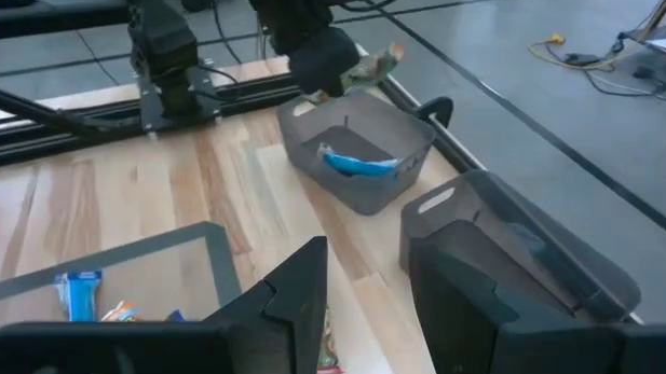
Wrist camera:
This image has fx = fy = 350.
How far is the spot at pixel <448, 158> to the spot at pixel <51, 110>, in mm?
597 mm

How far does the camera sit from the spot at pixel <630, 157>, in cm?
190.3 cm

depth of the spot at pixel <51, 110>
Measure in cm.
51.4 cm

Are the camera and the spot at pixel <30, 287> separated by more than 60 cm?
no

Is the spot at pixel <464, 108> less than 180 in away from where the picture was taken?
yes

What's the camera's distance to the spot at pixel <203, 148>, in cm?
56.3 cm

